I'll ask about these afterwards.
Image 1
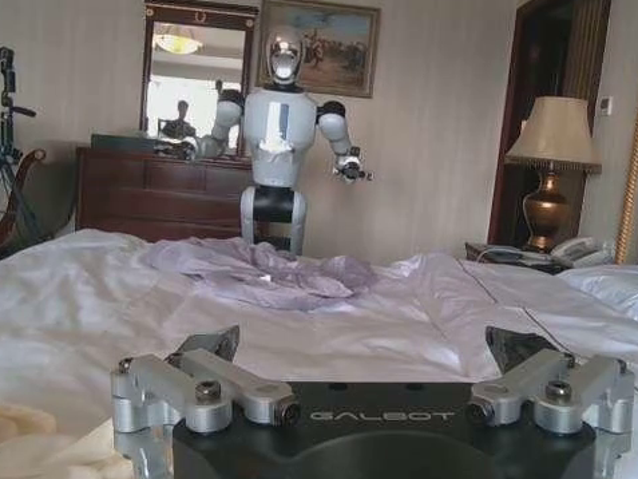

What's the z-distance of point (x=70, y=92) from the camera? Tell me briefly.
3.52m or so.
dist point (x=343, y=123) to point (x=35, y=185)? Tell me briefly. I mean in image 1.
Around 1.86m, point to point.
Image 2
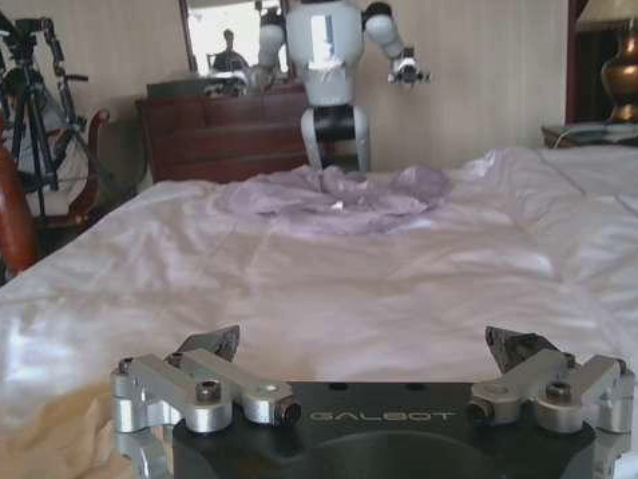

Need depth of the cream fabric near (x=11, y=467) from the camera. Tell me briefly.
About 0.49m from the camera.
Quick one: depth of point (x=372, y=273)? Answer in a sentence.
It's 0.91m away.
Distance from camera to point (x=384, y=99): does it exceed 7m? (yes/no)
No.
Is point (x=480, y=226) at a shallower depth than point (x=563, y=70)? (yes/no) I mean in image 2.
Yes.
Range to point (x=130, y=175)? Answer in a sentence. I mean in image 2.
That's 3.41m.
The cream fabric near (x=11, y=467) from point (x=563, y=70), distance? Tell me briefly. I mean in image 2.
Around 3.68m.
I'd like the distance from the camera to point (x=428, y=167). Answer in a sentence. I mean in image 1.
The camera is 3.68m from point (x=428, y=167).
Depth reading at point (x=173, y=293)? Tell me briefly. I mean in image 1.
1.19m from the camera.
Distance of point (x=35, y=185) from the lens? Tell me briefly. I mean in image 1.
Around 2.92m.
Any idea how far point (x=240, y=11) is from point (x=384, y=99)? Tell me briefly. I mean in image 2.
Best guess: 1.10m.
